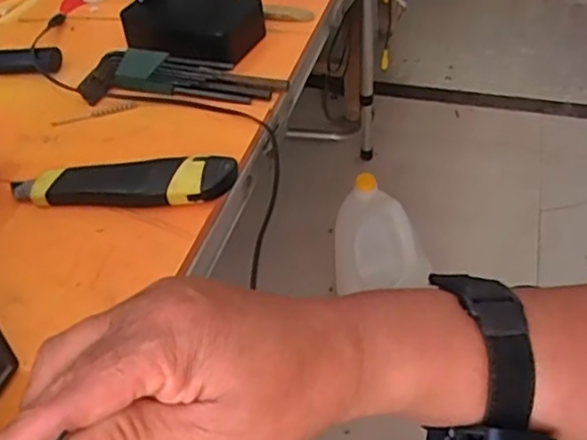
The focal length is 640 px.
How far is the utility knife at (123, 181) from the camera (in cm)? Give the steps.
Edge pixels: (13, 195), (238, 176)
Physical span across the line of sight ≈ 16.2 cm
Span in pixels = √((238 - 13)² + (195 - 176)²) = 226 px
Distance from the camera = focal length · physical span / span in pixels = 640 · 16.2 / 226 = 45.9 cm
